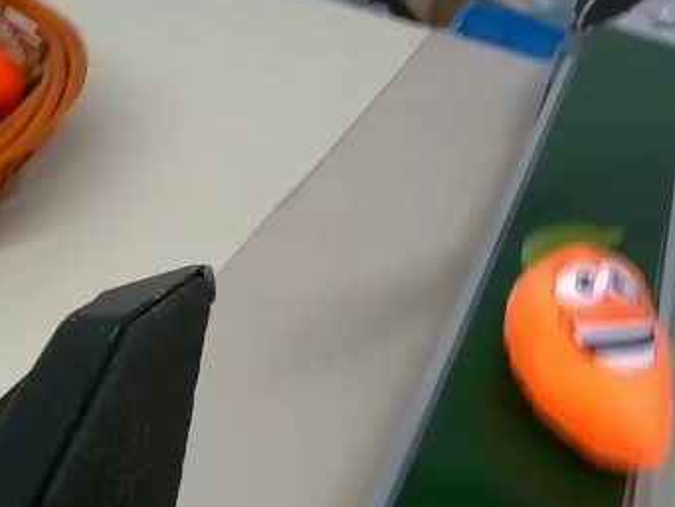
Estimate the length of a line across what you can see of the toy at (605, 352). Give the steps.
True span ≈ 5.7 cm
Edge pixels: (510, 362), (667, 347)
Span in pixels = √((667 − 510)² + (362 − 347)²) = 158 px
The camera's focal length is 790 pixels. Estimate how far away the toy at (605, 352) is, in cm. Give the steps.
Depth = focal length × true span ÷ span in pixels = 790 × 5.7 ÷ 158 = 28.5 cm
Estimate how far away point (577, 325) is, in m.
0.28
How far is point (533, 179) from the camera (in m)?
0.41
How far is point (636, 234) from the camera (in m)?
0.39
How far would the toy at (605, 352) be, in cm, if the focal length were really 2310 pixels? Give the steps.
Depth = focal length × true span ÷ span in pixels = 2310 × 5.7 ÷ 158 = 83.3 cm
